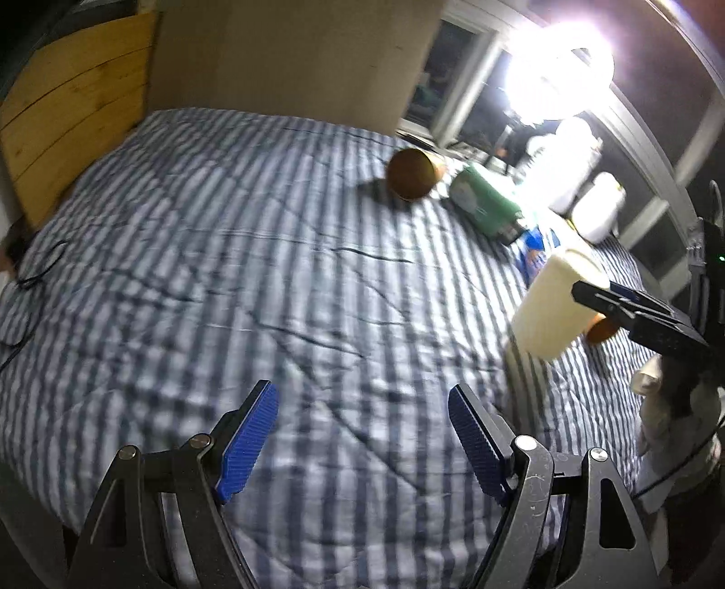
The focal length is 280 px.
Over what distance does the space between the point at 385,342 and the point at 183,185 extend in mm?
298

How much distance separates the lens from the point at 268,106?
413 mm

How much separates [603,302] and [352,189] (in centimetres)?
31.1

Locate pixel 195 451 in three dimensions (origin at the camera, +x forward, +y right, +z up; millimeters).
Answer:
(69, -54, -45)

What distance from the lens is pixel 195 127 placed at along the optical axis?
1.122ft

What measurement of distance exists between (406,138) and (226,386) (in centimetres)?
60.5

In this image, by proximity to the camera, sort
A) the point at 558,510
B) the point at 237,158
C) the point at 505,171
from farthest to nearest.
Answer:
the point at 505,171 → the point at 237,158 → the point at 558,510

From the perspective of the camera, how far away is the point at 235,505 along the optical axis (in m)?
0.134

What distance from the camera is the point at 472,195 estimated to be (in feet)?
1.159

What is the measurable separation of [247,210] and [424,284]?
205 millimetres

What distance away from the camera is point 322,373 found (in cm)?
20.3

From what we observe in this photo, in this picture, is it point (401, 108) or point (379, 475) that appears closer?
point (379, 475)

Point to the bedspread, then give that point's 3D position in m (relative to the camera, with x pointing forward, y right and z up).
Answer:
(227, 272), at (0.223, -0.119, 0.032)

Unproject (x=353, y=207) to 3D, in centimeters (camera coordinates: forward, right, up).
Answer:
(31.9, -1.2, 12.1)

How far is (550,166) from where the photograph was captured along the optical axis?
0.518m

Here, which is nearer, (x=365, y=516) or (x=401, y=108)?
(x=365, y=516)

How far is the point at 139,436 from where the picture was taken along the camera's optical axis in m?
0.133

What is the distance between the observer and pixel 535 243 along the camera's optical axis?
1.119 ft
